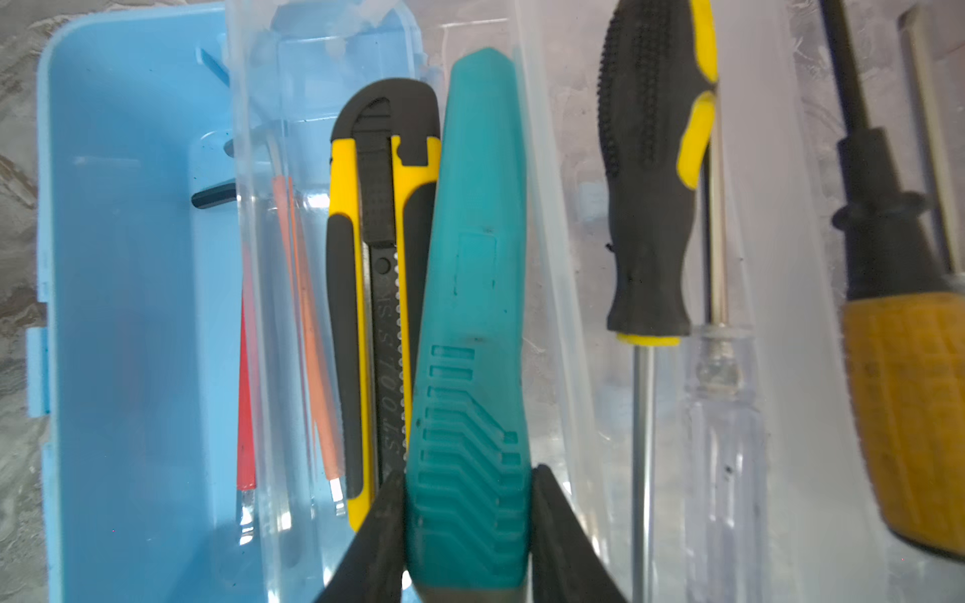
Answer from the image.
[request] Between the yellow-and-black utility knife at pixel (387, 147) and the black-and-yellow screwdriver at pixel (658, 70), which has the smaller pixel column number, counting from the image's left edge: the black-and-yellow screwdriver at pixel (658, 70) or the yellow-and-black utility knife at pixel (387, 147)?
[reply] The yellow-and-black utility knife
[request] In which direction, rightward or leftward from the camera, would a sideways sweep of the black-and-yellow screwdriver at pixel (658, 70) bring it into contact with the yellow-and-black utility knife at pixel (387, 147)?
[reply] Leftward
